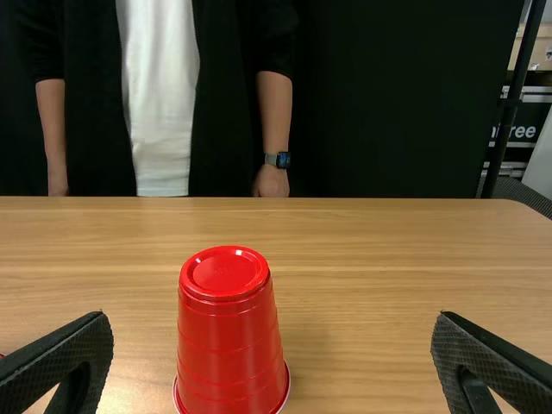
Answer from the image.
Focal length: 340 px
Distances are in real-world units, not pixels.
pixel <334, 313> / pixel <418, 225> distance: 0.26 m.
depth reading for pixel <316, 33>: 0.69 m.
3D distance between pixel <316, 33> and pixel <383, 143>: 0.29 m.
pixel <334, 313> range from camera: 0.36 m.
